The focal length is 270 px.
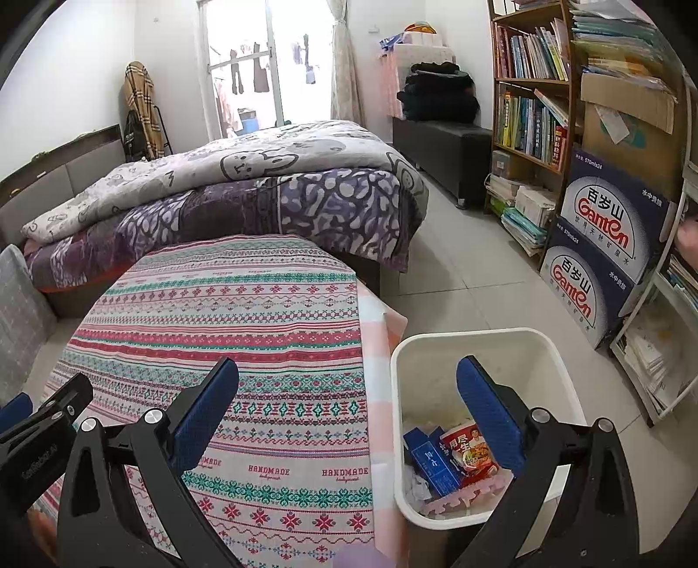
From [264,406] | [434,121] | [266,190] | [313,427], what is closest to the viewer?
[313,427]

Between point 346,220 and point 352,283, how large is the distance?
0.20m

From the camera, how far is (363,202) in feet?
1.81

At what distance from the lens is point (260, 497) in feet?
0.58

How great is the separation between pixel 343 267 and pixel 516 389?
0.35 metres

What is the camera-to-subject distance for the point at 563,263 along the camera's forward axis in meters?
0.65

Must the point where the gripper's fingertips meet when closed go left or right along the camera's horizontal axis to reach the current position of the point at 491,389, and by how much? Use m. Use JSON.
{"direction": "right", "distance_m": 0.048}

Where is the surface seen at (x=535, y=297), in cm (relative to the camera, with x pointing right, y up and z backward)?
(60.0, -3.9, -71.7)

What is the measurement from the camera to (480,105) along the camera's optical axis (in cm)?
132.9

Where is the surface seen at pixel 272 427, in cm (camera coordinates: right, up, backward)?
(-7.8, -14.2, -23.7)

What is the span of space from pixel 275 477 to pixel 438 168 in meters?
1.54

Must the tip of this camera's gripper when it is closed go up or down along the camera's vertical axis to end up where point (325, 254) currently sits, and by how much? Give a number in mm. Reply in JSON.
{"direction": "up", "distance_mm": 94}

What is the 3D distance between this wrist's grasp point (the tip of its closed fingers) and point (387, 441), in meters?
0.14

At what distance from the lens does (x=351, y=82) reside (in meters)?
1.88

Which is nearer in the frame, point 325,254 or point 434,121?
point 325,254

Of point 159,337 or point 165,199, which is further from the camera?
point 165,199

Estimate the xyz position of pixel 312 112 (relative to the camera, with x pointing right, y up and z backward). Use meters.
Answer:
(-0.359, 1.679, -2.222)

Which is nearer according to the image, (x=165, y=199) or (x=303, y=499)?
(x=303, y=499)

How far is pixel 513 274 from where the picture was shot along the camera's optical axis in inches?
32.16

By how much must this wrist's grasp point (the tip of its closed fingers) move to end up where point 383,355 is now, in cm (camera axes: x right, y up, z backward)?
(3.8, -4.4, -17.2)

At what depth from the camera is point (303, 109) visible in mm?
2198

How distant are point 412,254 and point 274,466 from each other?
2.770 feet

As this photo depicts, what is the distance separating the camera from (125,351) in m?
0.31

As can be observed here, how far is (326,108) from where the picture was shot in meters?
2.19

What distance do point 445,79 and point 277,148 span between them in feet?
4.71

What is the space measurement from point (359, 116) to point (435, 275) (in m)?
1.96

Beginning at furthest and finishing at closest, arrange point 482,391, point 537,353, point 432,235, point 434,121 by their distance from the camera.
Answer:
point 434,121
point 432,235
point 537,353
point 482,391
